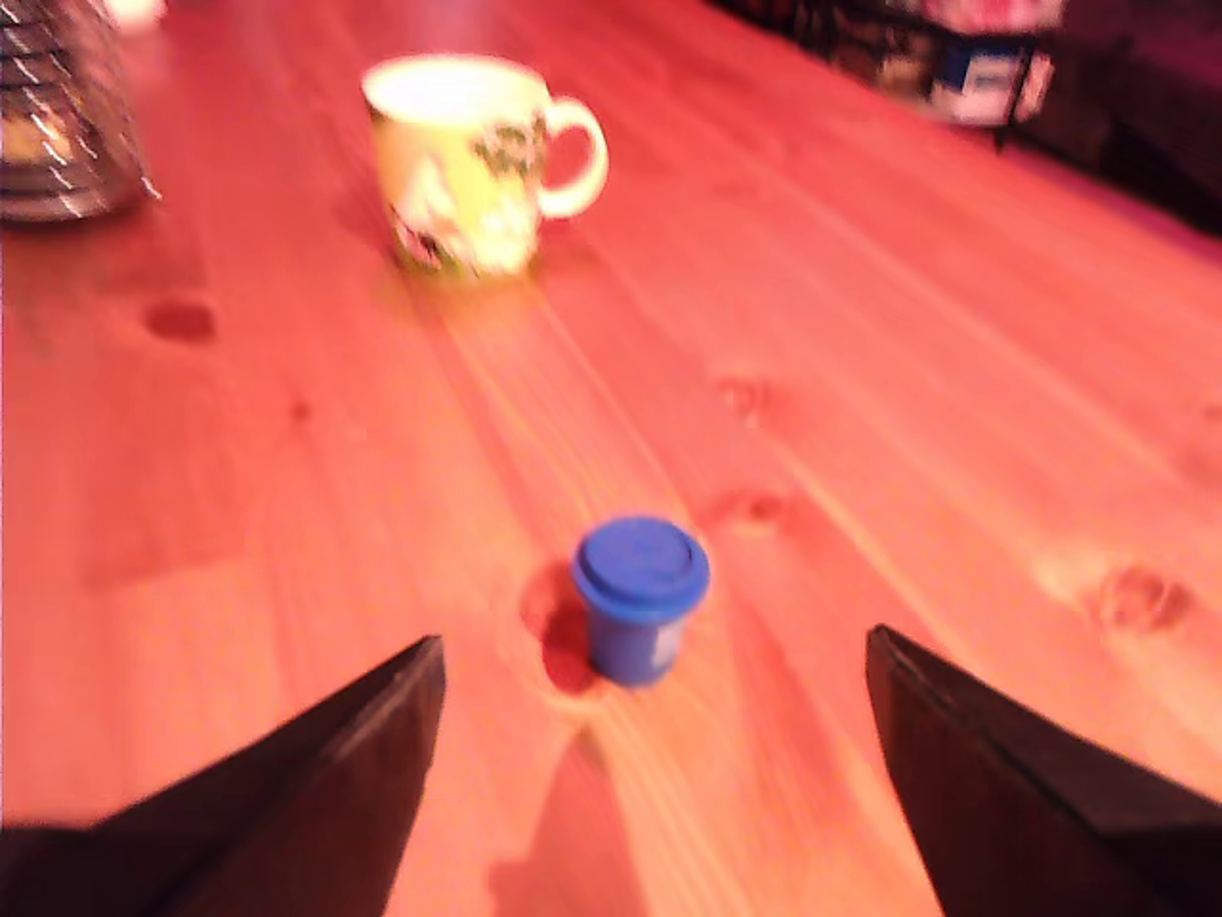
Estimate the actual length of the capsule at (640, 597).
1.9 in
Would the capsule at (640, 597) go between two walls 3 in apart?
Yes
distance camera the capsule at (640, 597)
8.4 in
